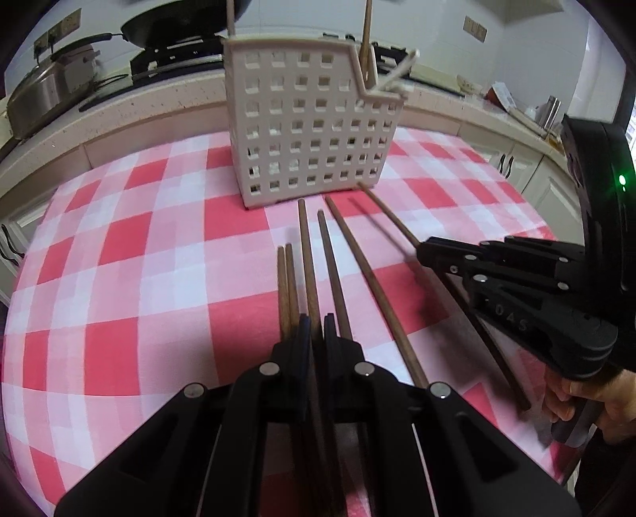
depth reading for point 314,301 (centimeters): 16
spatial distance point 481,115 to point 366,187 (centimeters): 42
how much farther point 422,205 is than point 338,245 (centimeters): 5
3D dist point 422,205 to point 135,417 (centimeters): 32
measured depth of point 366,187 (centimeters): 24
point 135,417 depth (centimeters): 10
d(point 285,216, point 338,245) (centimeters): 5
camera range to point 481,115 (centimeters): 38
